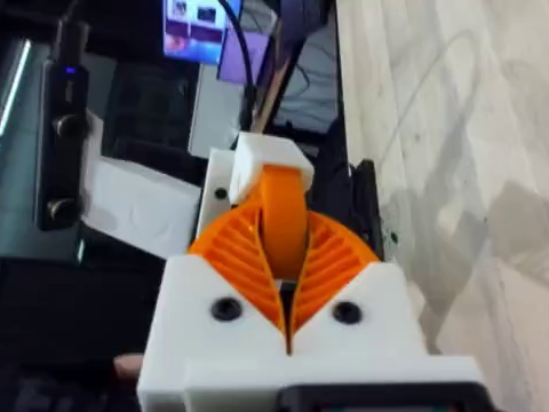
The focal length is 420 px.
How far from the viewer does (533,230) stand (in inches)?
9.90

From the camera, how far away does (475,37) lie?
33.5 cm

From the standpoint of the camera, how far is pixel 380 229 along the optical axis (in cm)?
43.0

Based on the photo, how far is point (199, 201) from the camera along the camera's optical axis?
28.1cm

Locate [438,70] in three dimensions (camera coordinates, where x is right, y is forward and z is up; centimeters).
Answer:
(15.1, 38.0, 12.5)

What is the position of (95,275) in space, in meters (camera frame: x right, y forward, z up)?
(-0.478, 1.128, -0.185)

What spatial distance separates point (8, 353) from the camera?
1027mm

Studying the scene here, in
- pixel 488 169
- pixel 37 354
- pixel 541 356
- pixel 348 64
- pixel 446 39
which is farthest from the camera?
pixel 37 354

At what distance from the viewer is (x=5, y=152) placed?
215.3cm

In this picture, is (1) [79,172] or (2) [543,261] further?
(1) [79,172]

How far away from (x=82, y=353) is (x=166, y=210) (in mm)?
952

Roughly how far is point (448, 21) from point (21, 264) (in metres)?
1.126

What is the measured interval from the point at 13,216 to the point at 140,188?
216.9 centimetres

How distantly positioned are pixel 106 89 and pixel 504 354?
8.991ft

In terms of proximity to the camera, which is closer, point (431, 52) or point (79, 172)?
point (79, 172)

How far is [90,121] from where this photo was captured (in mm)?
297

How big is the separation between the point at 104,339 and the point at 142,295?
0.139 meters

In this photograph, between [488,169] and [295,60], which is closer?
[488,169]

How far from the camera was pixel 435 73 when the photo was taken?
1.264 feet

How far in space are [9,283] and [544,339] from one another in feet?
3.867

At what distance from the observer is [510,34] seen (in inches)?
11.62

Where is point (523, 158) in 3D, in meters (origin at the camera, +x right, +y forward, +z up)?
(0.160, 0.267, 0.031)

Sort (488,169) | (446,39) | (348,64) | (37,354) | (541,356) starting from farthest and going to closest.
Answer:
(37,354) → (348,64) → (446,39) → (488,169) → (541,356)
